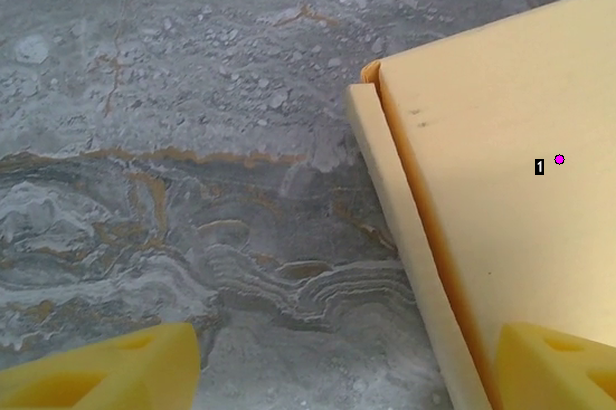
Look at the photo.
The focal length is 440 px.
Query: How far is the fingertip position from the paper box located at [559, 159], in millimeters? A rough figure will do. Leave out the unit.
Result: 68
